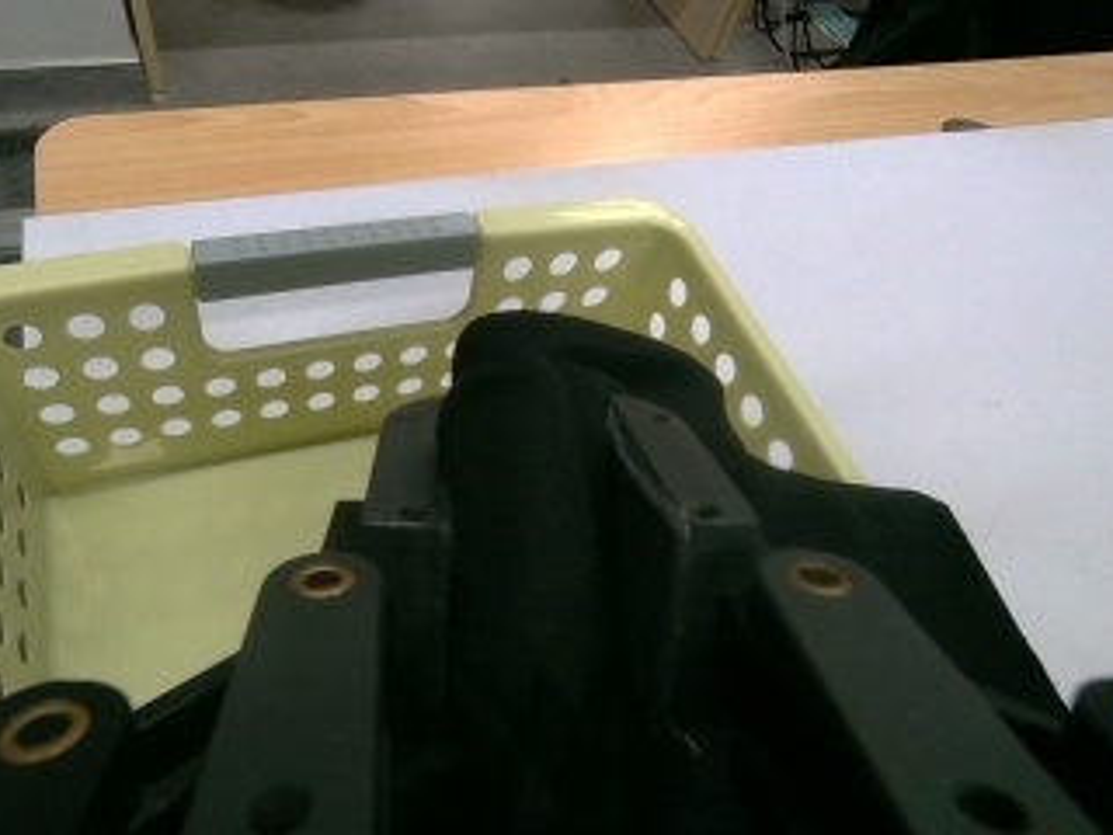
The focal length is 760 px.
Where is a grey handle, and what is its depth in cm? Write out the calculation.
Pixel: (276, 262)
Edge pixels: (197, 271), (477, 240)
Apparent size = sqrt((477 - 197)^2 + (271 - 240)^2) = 282 px
Real size ≈ 7.6 cm
Depth = focal length * real size / apparent size = 760 * 7.6 / 282 = 20.5 cm
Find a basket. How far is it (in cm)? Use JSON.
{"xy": [119, 460], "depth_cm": 23.3}
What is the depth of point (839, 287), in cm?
34.8
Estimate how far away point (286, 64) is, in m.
1.415
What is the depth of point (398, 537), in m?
0.078
